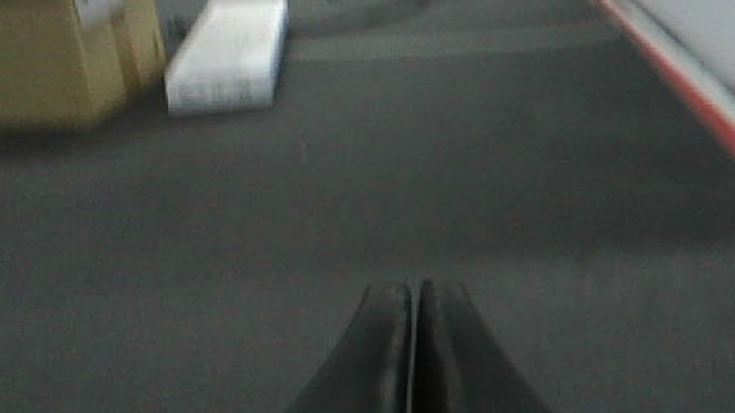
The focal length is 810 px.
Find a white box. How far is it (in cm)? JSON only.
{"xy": [226, 82], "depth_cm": 109.6}
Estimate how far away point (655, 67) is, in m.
1.13
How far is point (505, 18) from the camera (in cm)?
151.0
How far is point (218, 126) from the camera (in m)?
1.02
